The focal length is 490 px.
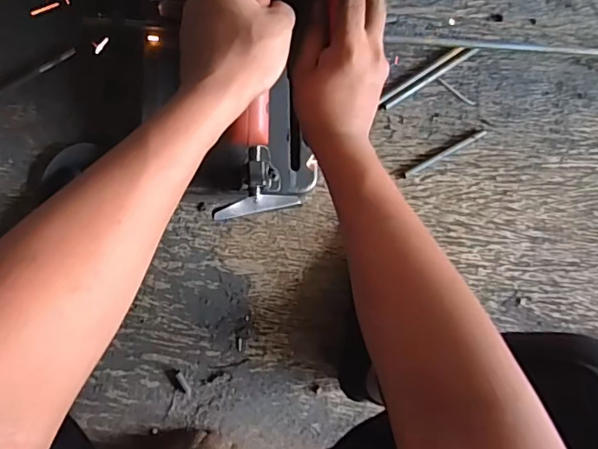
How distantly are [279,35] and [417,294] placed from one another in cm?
19.0

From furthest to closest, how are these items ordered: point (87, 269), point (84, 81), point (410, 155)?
1. point (410, 155)
2. point (84, 81)
3. point (87, 269)

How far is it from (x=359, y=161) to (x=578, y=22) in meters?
0.703

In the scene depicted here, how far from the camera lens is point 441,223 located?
80.7 cm

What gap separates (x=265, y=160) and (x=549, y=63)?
0.530m

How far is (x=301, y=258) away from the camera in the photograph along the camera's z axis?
2.511 ft

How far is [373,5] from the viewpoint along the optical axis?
390 mm

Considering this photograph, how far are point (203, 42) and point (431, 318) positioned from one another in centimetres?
23.1

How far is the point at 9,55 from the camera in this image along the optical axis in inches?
27.31

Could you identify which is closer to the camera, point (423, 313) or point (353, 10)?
point (423, 313)

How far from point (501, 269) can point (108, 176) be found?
2.326ft

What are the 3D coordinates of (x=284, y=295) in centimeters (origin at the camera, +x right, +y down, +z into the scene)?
(-2.5, 10.4, 75.9)

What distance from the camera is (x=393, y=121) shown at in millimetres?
801

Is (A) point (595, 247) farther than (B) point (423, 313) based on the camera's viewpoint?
Yes

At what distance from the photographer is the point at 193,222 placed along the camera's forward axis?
74.4 centimetres

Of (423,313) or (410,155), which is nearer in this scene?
(423,313)

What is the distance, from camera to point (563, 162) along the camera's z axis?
2.767ft

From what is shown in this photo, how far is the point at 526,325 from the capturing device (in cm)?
82.4

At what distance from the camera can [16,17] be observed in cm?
68.6

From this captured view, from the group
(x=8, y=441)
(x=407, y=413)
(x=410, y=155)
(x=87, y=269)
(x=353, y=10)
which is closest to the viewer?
(x=8, y=441)

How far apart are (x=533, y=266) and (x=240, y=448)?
522 mm

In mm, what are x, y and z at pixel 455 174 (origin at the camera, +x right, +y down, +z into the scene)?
(245, -84, 813)

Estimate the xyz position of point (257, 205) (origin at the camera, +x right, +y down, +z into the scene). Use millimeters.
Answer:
(-57, -27, 653)
